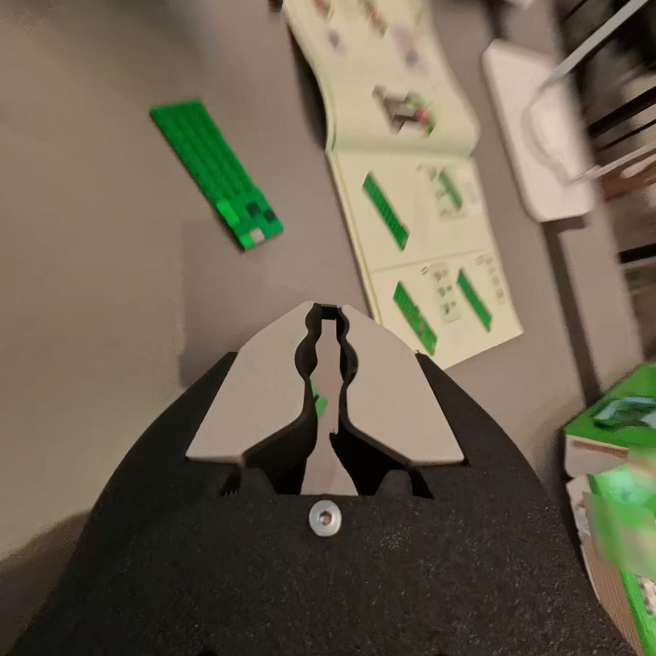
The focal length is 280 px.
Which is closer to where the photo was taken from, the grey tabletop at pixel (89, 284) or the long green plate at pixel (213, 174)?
grey tabletop
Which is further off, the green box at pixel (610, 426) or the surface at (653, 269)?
surface at (653, 269)
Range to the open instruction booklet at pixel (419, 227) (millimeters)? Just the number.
249
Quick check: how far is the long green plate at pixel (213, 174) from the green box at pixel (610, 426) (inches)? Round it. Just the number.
17
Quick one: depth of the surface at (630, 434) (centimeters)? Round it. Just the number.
27
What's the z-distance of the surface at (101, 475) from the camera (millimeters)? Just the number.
138
